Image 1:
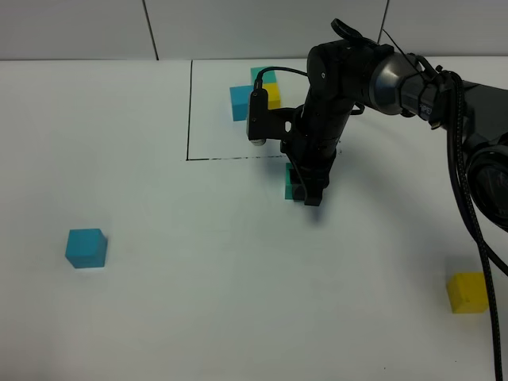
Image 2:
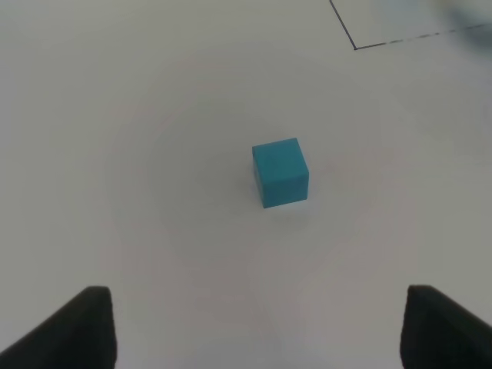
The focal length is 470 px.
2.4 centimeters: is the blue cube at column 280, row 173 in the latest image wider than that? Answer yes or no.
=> yes
